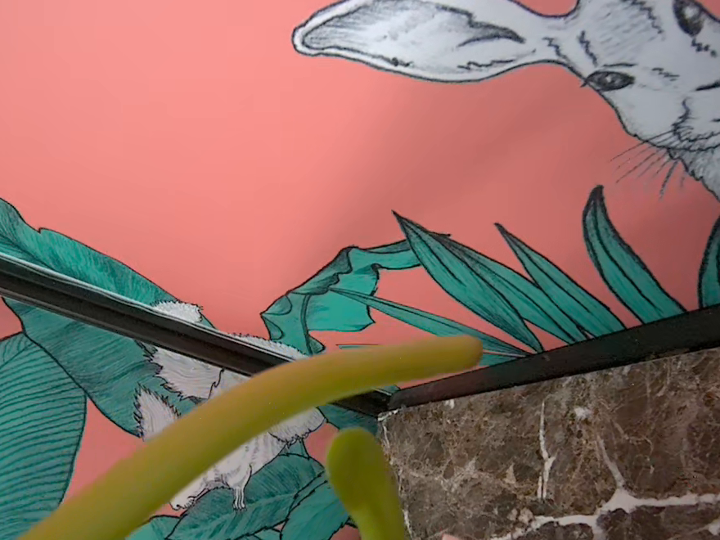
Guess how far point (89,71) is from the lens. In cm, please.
30.8cm
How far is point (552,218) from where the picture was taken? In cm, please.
33.8cm
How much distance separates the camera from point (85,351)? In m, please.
0.604m
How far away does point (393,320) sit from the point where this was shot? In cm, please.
50.6cm
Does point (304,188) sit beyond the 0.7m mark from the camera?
no
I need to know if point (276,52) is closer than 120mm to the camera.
no
